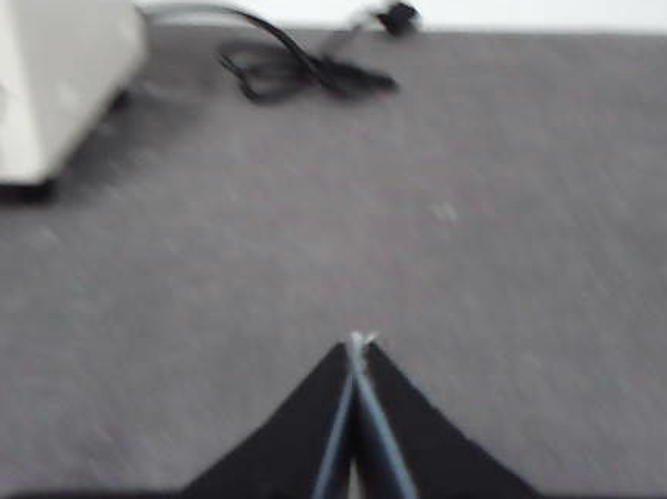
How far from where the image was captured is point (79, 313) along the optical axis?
330 millimetres

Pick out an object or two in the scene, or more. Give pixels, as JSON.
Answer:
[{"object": "cord", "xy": [298, 56]}]

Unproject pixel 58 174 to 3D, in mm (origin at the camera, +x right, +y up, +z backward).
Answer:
(-171, 47, -441)

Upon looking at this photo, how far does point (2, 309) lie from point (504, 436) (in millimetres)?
232

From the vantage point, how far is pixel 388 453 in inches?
3.55

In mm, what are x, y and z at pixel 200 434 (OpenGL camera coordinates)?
(-51, -71, -273)

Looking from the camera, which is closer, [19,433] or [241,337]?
[19,433]

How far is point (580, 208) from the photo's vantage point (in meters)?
0.421

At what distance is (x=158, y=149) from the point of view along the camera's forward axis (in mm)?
475

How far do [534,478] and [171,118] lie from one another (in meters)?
0.372

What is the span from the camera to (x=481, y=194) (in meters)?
0.434

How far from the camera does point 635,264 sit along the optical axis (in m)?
0.372

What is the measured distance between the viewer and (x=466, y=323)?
33.0 centimetres

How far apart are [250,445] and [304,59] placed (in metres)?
0.501

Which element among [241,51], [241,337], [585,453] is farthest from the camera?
[241,51]

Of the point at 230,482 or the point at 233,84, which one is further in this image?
the point at 233,84

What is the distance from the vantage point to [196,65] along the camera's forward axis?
2.008 feet

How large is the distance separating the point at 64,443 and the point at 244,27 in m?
0.539
